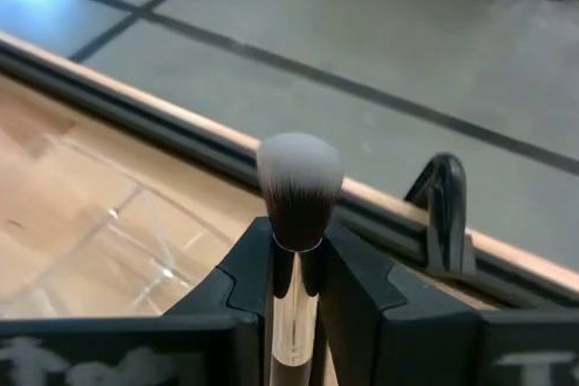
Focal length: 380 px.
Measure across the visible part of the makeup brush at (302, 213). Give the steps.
Actual size ≈ 6.0 cm
Endpoints: (297, 133), (312, 352)
Size in pixels = √((312 − 297)² + (352 − 133)²) = 220 px
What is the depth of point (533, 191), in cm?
130.1
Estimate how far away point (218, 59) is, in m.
1.644
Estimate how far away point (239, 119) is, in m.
1.442
